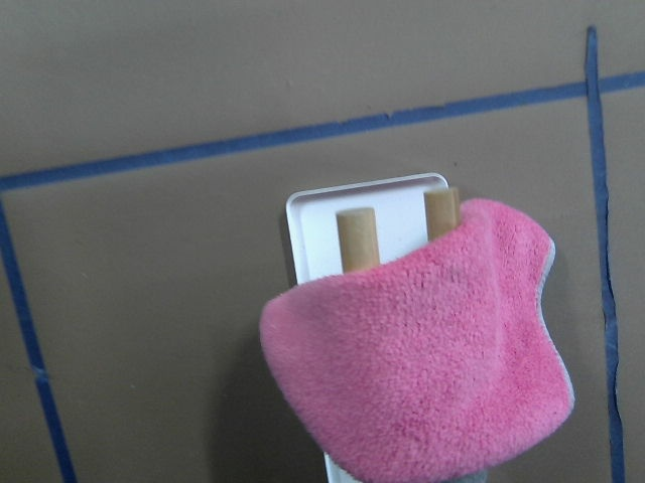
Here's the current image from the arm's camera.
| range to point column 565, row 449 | 341 millimeters |
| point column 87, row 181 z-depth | 308 millimeters |
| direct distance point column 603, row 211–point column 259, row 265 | 235 millimeters |
